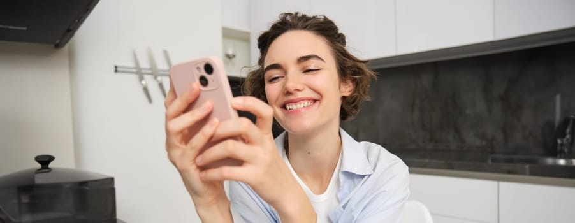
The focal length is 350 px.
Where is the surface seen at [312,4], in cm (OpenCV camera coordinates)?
(15, -63, 206)

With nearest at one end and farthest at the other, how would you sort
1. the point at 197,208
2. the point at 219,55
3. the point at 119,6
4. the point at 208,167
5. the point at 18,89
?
the point at 208,167
the point at 197,208
the point at 18,89
the point at 119,6
the point at 219,55

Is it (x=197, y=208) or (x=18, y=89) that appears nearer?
(x=197, y=208)

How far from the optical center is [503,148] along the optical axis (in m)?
1.77

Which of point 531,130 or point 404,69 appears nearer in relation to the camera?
point 531,130

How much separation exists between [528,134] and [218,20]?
5.46 feet

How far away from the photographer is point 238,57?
236 cm

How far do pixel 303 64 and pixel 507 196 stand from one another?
3.42ft

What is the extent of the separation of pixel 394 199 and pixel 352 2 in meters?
1.43

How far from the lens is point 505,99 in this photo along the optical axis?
1761 mm

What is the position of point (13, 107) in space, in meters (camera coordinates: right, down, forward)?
(-0.97, -0.01, 1.23)

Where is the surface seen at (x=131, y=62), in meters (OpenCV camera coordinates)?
(-0.69, -0.22, 1.56)

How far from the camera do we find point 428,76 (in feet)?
6.59

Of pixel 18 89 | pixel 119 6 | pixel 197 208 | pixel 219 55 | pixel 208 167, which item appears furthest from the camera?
pixel 219 55

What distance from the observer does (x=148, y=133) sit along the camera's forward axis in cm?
159

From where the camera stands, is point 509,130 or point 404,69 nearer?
point 509,130

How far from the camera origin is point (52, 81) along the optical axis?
1.33 m

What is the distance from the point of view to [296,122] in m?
0.75

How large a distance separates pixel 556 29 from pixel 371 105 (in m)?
1.11

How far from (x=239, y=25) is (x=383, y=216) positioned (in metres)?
1.86

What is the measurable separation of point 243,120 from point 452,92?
1.80 meters

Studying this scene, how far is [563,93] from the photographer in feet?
5.23

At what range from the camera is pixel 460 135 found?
1.91m
